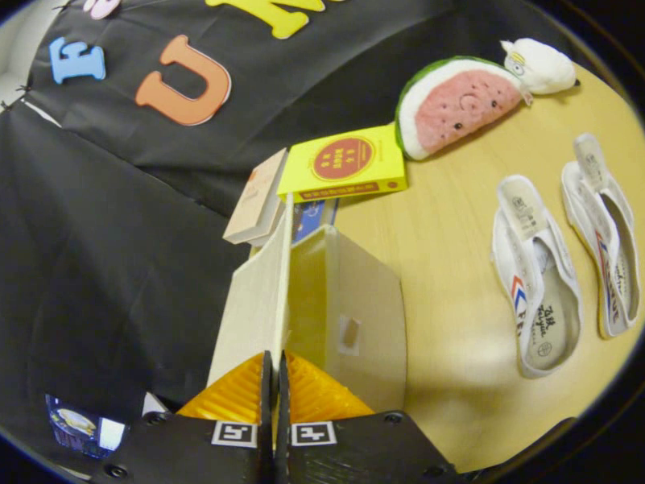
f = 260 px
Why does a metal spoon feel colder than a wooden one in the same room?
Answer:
Metal conducts heat away from your hand faster than wood does, so it feels colder.
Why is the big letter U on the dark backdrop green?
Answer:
The letter U isn't green; it's orange.
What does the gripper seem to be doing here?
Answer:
Gripping or moving a pale box
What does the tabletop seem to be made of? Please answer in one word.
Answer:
Wood
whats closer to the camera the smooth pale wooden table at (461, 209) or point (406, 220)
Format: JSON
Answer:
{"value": "smooth pale wooden table at (461, 209)"}
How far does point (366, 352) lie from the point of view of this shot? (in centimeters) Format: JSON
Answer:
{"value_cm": 23.1}
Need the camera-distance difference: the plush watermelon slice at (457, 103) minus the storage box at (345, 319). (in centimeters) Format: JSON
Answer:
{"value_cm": 10.2}
